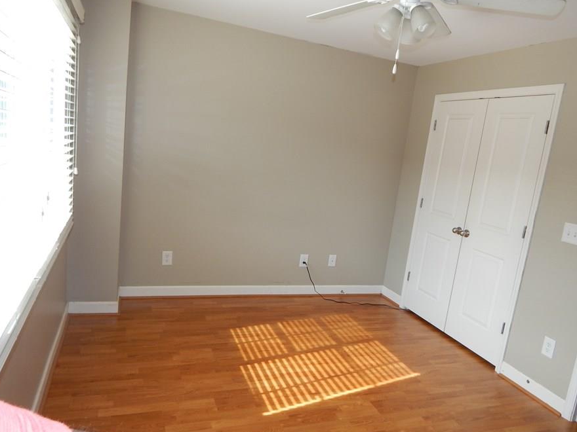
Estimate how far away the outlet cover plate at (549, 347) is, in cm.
287.4
